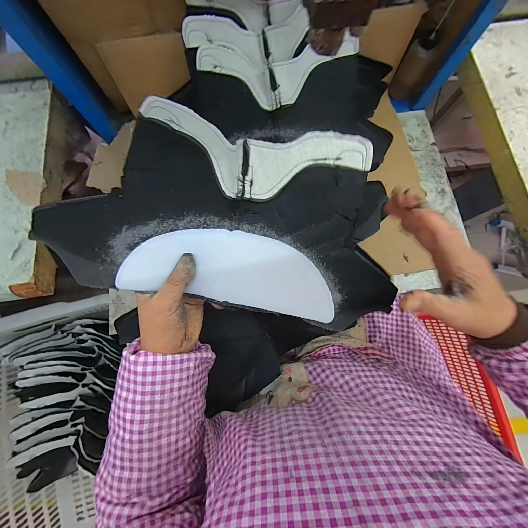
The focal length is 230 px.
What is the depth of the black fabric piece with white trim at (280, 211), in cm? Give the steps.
Edges: (32, 223), (396, 287)
Physical size ≈ 39.6 cm
Apparent size = √((396 − 32)² + (287 − 223)²) = 370 px
Distance = focal length × physical size ÷ apparent size = 230 × 39.6 ÷ 370 = 24.6 cm
